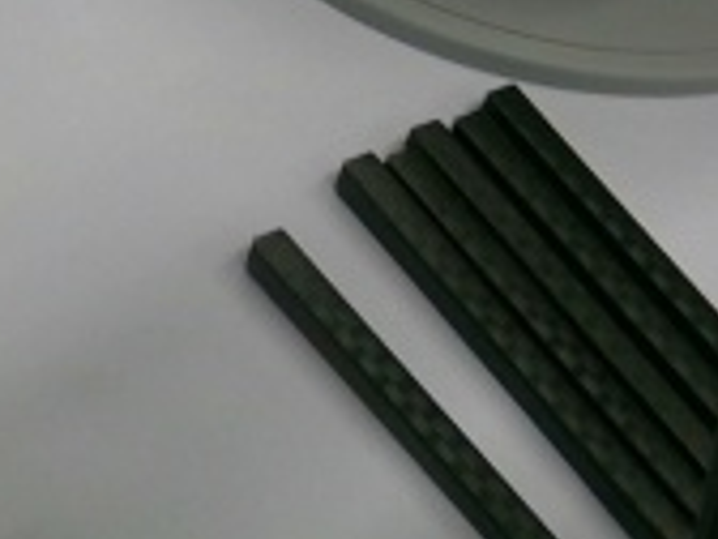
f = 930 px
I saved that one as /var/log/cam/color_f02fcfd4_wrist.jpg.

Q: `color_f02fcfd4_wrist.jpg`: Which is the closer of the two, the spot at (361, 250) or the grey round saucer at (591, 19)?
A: The spot at (361, 250).
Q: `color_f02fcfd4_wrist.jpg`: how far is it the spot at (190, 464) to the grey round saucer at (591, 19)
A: 4.1 inches.
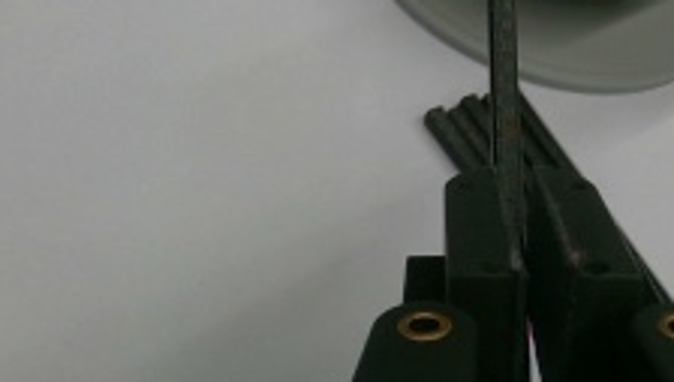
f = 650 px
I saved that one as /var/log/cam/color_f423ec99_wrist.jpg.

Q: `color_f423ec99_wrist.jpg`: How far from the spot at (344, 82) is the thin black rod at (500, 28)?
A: 3.8 inches.
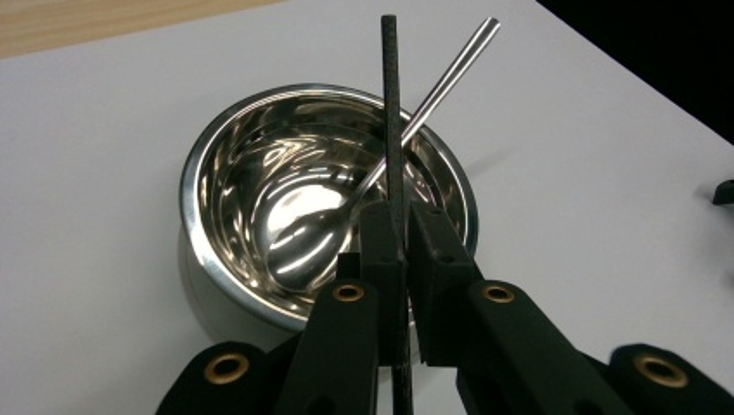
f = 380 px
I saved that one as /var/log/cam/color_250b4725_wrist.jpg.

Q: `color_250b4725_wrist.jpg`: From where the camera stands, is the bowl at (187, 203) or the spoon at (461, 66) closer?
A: The bowl.
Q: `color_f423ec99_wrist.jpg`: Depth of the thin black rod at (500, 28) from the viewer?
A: 4.5 inches.
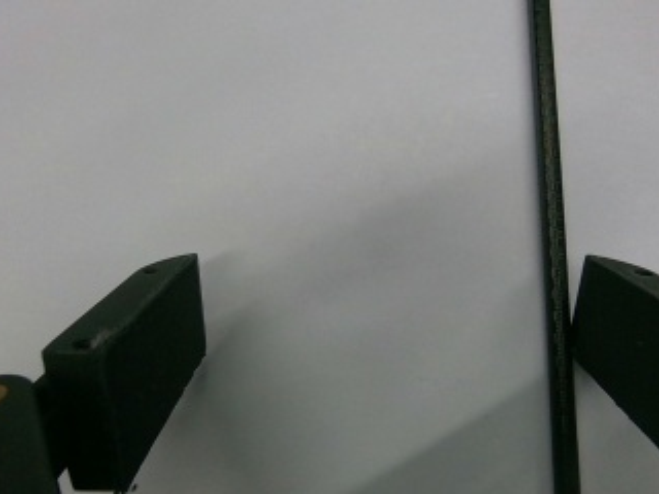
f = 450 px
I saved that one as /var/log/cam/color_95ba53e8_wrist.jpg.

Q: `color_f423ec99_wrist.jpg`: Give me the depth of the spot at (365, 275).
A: 6.9 inches.
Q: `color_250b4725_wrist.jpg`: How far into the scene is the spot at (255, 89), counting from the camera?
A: 10.3 inches.
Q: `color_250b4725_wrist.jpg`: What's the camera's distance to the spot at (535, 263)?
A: 9.6 inches.
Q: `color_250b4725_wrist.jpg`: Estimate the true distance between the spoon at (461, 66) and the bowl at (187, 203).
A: 6.2 inches.
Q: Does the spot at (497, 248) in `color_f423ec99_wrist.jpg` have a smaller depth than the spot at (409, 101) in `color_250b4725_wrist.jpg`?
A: Yes.
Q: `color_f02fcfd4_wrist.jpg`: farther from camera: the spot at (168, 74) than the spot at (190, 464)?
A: Yes.
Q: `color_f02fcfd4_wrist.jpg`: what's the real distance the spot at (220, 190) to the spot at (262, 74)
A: 1.0 inches.
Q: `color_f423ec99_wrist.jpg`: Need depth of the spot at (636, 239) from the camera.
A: 7.4 inches.
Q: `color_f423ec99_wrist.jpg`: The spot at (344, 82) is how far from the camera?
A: 8.1 inches.
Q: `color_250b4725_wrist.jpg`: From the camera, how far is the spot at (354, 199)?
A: 8.1 inches.
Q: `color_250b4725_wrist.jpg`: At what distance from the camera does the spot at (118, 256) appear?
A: 7.2 inches.
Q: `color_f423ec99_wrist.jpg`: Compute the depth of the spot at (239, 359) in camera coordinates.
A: 6.5 inches.
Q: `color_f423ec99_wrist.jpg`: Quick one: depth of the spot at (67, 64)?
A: 7.9 inches.
